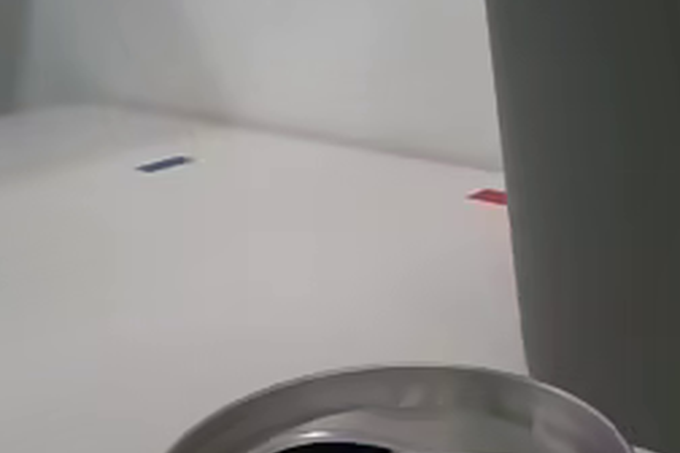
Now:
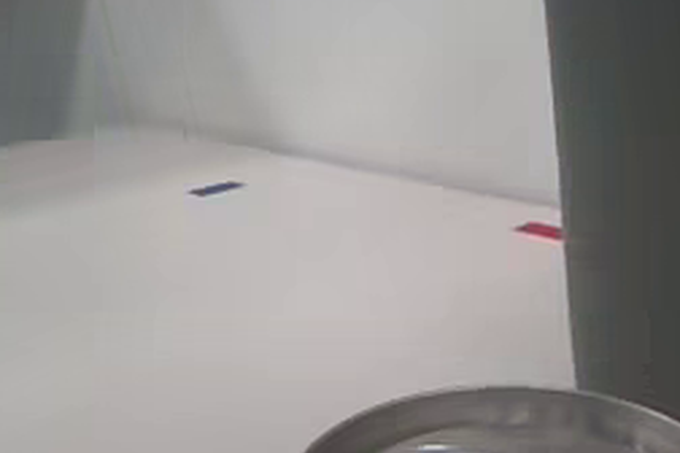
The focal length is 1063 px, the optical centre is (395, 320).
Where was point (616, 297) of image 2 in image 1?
[559, 265]
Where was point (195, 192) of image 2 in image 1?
[143, 169]
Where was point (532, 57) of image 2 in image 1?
[483, 22]
